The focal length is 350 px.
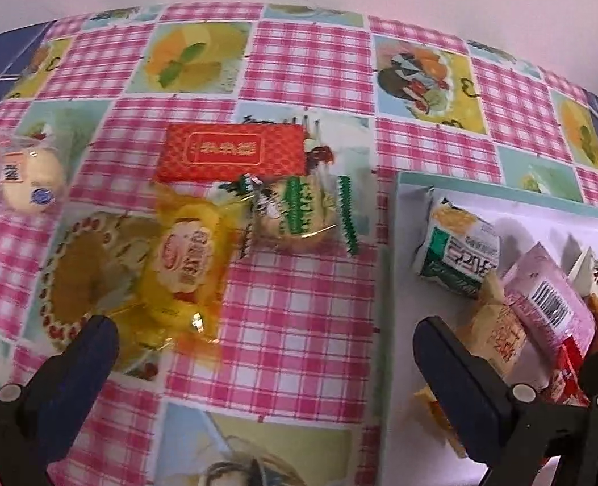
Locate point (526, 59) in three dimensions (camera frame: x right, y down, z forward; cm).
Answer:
(32.1, -23.9, 35.5)

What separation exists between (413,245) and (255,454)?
17.0 cm

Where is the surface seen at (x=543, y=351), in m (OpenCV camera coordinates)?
(0.182, 0.082, 0.204)

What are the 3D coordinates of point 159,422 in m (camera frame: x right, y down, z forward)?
(-0.082, 0.112, 0.182)

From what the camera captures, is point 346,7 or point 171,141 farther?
point 346,7

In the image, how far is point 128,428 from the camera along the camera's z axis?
0.582 feet

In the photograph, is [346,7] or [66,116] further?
[346,7]

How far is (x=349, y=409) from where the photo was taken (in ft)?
0.64

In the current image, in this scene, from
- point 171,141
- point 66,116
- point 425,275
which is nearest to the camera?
point 425,275

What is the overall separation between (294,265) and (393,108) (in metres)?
0.18

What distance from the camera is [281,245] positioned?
222mm

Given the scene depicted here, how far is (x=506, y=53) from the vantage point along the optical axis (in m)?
0.35

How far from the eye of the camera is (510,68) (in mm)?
336

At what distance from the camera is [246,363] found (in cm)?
20.3

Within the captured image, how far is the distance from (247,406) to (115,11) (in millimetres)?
483

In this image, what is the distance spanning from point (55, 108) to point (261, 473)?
14.94 inches

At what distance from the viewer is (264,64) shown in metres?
0.31

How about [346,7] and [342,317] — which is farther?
[346,7]

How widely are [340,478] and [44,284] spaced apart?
244 millimetres

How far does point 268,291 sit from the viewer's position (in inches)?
8.79

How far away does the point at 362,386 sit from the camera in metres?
0.20

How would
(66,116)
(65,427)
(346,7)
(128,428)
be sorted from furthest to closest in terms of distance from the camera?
(346,7) > (66,116) > (128,428) > (65,427)

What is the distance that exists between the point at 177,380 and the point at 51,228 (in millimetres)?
160
